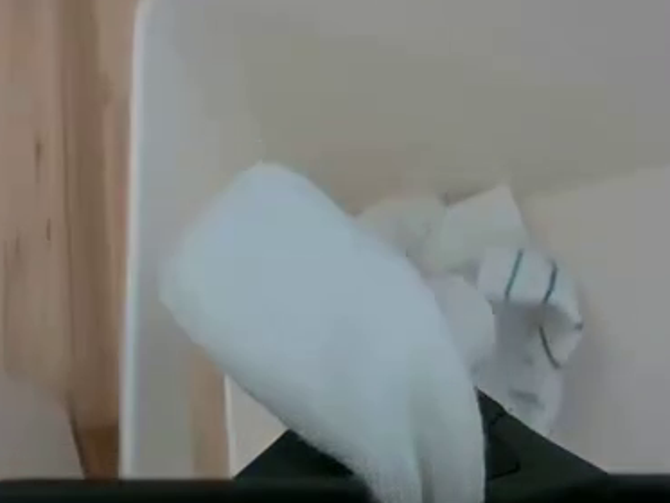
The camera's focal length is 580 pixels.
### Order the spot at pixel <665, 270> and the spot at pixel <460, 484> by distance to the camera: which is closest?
The spot at pixel <460, 484>

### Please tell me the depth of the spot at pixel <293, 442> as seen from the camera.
6.8 centimetres

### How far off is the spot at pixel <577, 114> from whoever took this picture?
29.8 centimetres

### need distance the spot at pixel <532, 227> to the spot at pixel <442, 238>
6.5 centimetres

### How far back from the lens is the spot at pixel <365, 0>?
22.8 centimetres

